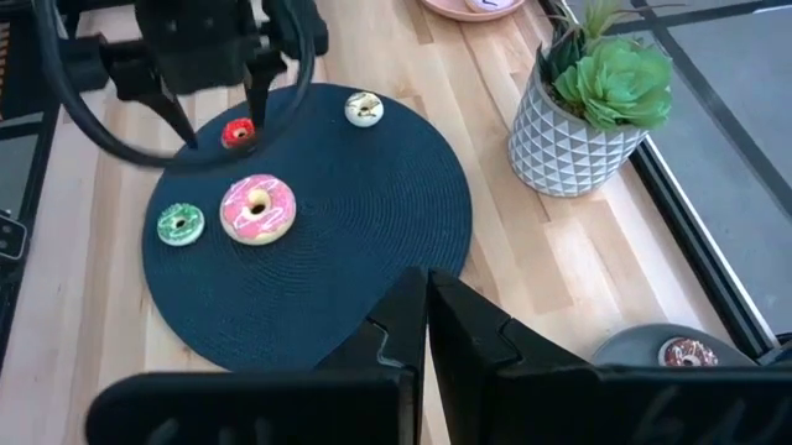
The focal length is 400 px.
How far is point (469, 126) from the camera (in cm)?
52.4
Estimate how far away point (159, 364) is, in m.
0.398
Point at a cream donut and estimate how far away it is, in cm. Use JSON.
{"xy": [363, 110], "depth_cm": 51.4}
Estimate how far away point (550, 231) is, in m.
0.456
